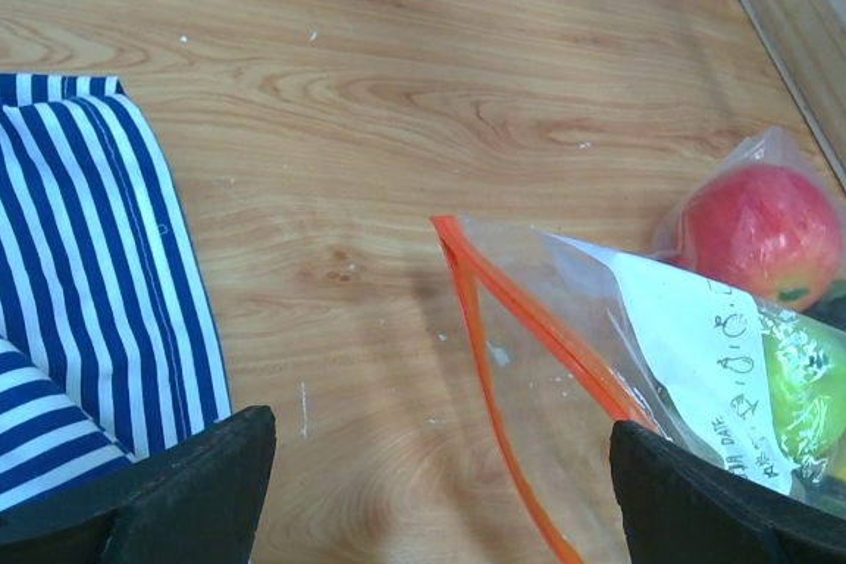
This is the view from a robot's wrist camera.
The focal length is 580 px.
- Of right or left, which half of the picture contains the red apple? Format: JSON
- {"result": "right"}
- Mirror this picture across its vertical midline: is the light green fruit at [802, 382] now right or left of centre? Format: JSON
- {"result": "left"}
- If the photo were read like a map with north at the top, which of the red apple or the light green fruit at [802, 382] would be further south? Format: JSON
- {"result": "the light green fruit"}
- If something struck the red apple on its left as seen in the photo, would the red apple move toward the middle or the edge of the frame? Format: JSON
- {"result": "the edge"}
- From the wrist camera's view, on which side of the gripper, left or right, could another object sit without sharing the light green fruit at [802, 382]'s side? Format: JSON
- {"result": "left"}
